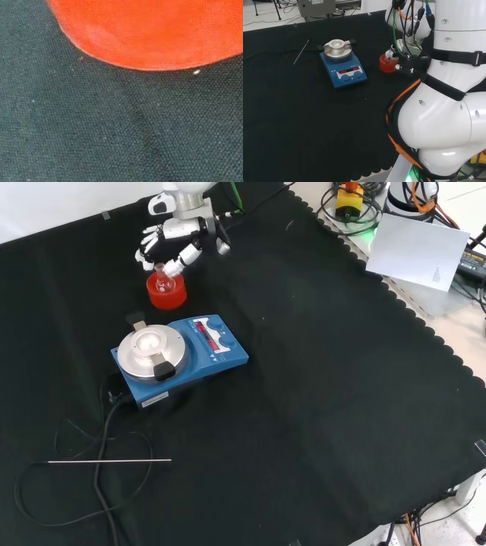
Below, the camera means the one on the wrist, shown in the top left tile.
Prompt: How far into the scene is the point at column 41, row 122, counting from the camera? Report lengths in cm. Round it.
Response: Around 16 cm.

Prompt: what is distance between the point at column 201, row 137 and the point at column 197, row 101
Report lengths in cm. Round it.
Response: I'd say 1 cm.

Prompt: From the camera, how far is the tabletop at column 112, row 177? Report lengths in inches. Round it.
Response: That's 5 in.

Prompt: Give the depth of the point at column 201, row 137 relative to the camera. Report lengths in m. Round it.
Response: I'd estimate 0.14 m.

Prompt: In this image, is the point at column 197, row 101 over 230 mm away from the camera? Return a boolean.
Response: false

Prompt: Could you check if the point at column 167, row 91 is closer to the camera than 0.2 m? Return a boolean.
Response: true

